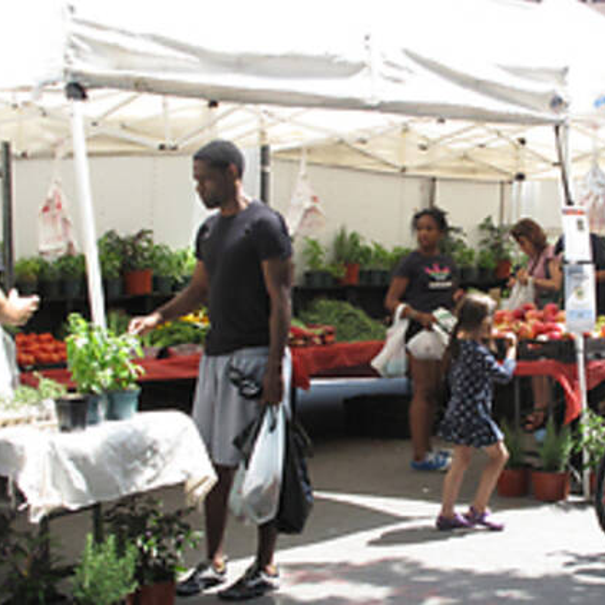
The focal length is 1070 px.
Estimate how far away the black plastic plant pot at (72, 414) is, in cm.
448.4
